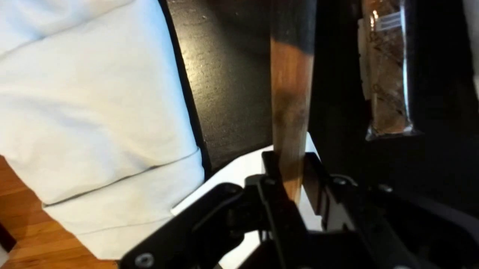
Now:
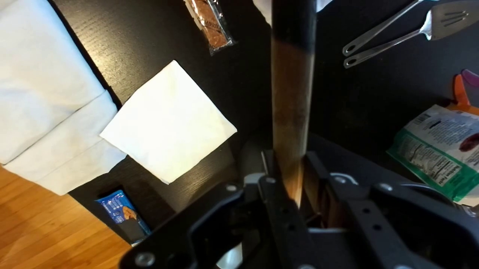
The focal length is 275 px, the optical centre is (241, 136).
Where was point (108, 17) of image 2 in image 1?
[237, 53]
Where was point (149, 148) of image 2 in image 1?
hidden
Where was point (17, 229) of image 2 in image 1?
hidden
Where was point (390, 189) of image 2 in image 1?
on the gripper
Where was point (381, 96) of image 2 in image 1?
out of view
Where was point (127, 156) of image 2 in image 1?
hidden
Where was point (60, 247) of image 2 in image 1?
hidden
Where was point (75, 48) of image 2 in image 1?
[178, 85]
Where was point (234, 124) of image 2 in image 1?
hidden
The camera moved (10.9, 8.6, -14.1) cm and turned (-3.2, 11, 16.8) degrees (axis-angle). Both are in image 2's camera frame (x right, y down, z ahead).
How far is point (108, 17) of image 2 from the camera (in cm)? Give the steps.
In image 1: (237, 53)
Lens distortion: small
With the camera's turn undone = (237, 53) rotated by (3.2, -11, -16.8) degrees = (156, 46)
Disparity in x = 156 - 108 = 48 px
Pixels from centre = 156 - 241 = -85 px
Depth = (focal length · move right - pixels from centre · move ahead) / disparity = (275 · 10.9 - (-85) · (-14.1)) / 48 = (2997.5 - 1198.5) / 48 = 1799 / 48 = 37.5 cm
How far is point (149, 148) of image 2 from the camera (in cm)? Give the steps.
In image 1: hidden, so can't triangulate
Estimated depth ≈ 46.6 cm
